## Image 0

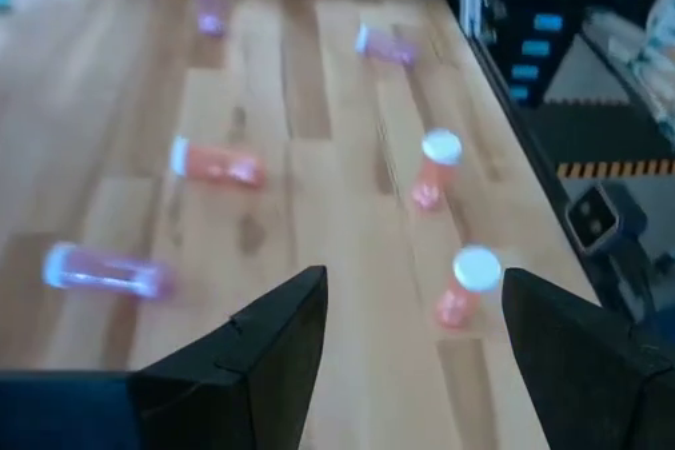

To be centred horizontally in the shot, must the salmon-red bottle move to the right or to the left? Left.
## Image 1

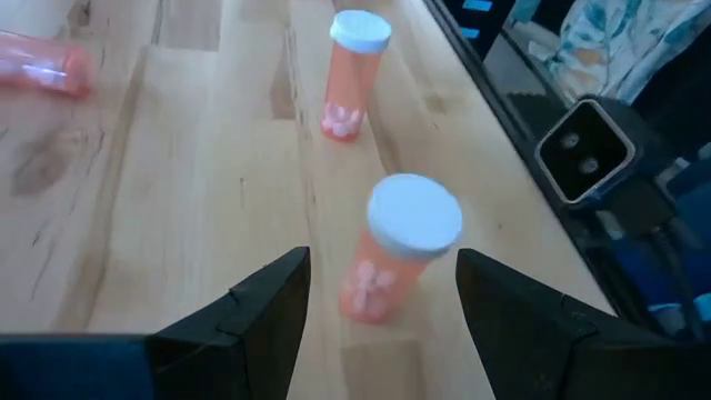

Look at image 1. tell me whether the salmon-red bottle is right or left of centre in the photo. Left.
